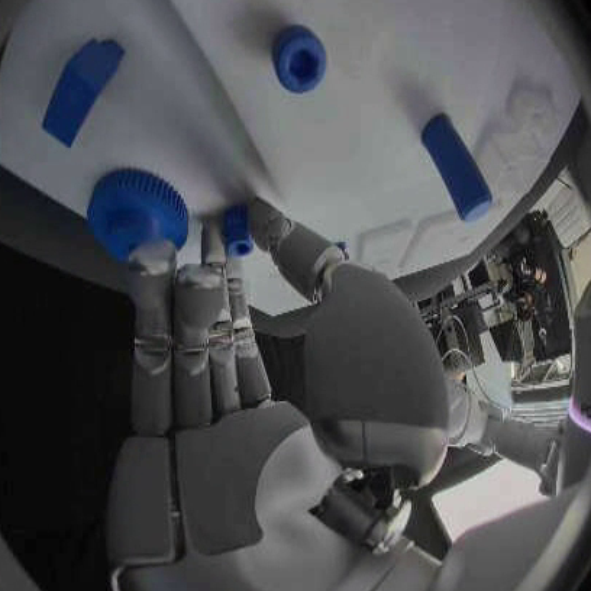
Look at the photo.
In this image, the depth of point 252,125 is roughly 6.2 cm.
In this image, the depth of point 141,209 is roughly 7.5 cm.
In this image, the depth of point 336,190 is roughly 11.1 cm.
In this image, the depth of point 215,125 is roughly 6.6 cm.
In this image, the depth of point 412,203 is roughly 13.2 cm.
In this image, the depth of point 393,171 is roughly 9.8 cm.
